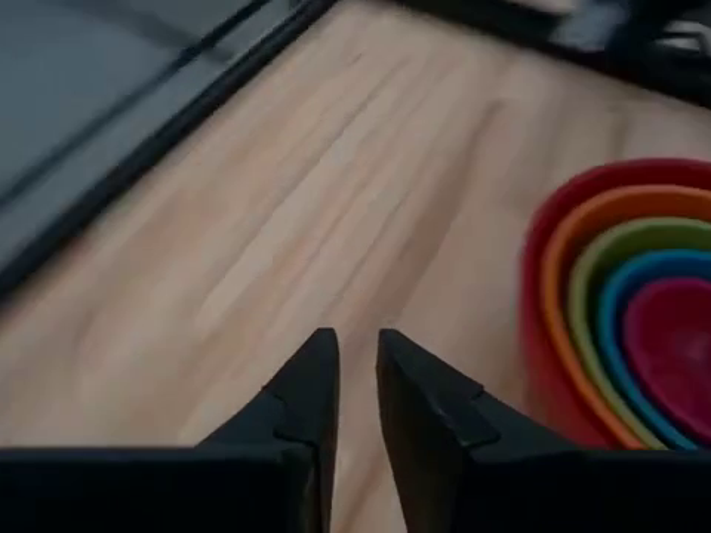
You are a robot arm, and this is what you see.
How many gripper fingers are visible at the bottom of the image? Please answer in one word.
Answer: Two
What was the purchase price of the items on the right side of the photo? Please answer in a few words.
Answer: The photo cannot show that.
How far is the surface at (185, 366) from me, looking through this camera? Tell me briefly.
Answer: Looks like 35.6 cm.
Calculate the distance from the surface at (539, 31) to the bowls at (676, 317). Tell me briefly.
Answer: ~44.4 cm
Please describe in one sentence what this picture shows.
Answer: A dark two-fingered gripper is positioned above a light wooden surface, with a nested set of colourful bowls on the right.
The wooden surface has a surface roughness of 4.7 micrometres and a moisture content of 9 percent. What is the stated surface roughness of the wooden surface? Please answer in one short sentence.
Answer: The stated surface roughness is 4.7 micrometres.
